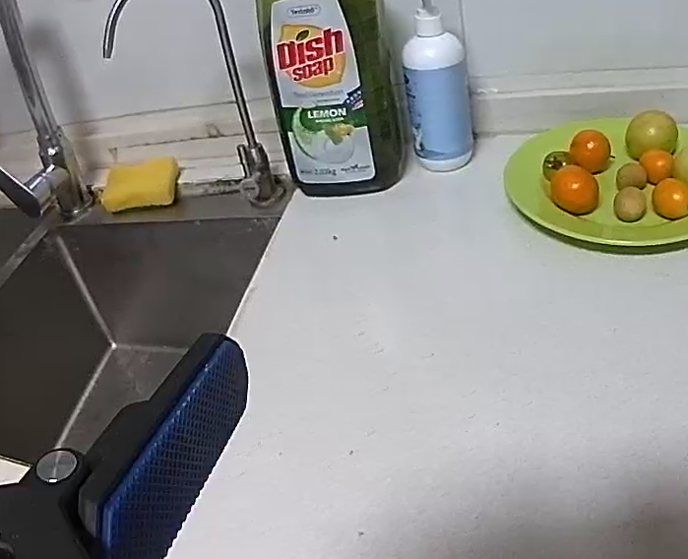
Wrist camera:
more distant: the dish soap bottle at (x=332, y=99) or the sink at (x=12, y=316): the sink
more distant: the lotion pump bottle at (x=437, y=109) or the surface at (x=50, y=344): the surface at (x=50, y=344)
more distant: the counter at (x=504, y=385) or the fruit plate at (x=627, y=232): the fruit plate
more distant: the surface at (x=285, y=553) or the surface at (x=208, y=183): the surface at (x=208, y=183)
